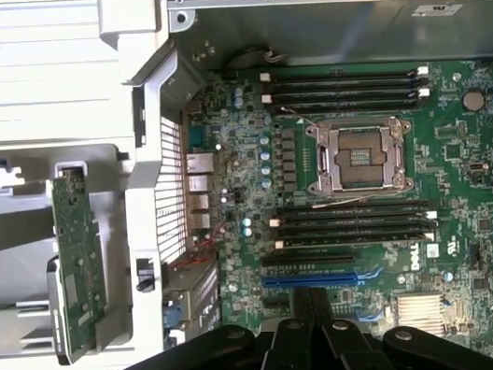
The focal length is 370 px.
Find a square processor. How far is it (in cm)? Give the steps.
Pixel: (360, 155)
Edge pixels: (318, 159), (403, 155)
Size in the image = √((403 - 318)² + (159 - 155)²) = 85 px
Physical size ≈ 8.1 cm
Depth = focal length · physical size / size in the image = 370 · 8.1 / 85 = 35.3 cm
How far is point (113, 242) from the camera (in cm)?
37.5
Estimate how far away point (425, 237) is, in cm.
34.8
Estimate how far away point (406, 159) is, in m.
0.357
